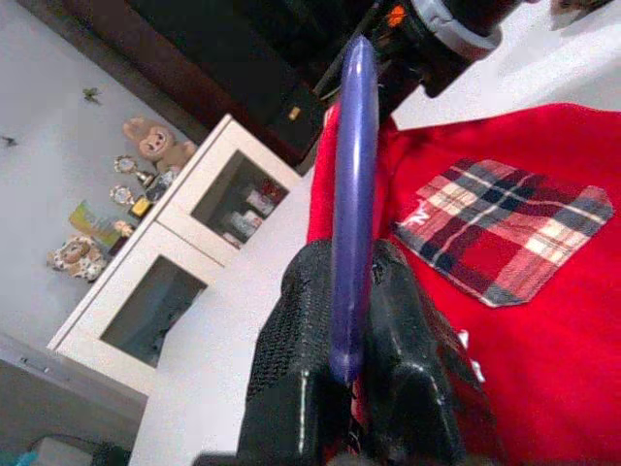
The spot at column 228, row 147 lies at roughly 1.11 m from the camera.
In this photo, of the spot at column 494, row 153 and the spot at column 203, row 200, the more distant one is the spot at column 203, row 200.
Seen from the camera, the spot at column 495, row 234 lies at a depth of 0.23 m.
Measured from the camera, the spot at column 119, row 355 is 0.94 m away.
